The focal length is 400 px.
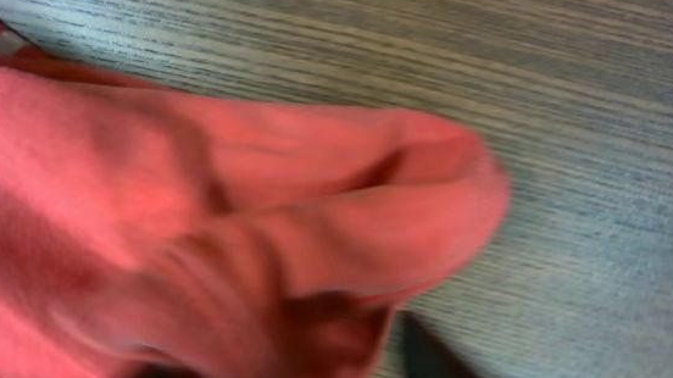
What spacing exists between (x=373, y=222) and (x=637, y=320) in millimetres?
94

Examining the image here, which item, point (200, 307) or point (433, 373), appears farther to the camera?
point (200, 307)

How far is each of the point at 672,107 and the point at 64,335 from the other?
0.206m

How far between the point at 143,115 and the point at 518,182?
0.389 feet

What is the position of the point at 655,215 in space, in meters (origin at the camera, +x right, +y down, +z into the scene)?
(0.099, 0.008, 0.128)

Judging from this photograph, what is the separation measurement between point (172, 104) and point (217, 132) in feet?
0.057

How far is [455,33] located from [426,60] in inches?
0.45

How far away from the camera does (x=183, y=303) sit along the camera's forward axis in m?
0.107

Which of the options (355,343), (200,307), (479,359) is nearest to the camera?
(479,359)

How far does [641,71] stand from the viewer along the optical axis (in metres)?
0.120

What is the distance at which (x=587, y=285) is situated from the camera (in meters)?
0.132

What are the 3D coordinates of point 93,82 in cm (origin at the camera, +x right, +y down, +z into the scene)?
(-7.9, -3.5, 12.2)

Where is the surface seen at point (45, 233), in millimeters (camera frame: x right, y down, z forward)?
(-97, 15, 126)

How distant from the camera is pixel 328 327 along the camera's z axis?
124mm

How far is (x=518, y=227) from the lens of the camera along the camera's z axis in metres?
0.129

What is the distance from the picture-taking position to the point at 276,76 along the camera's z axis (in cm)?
12.3

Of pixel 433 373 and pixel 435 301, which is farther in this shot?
pixel 435 301

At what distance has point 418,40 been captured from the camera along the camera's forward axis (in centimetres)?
12.0

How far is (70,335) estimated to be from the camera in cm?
12.8

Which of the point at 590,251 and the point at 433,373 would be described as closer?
the point at 433,373

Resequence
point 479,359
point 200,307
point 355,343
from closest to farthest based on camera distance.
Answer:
point 479,359 → point 200,307 → point 355,343

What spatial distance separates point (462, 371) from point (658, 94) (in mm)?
107

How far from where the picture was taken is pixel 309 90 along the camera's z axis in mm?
123
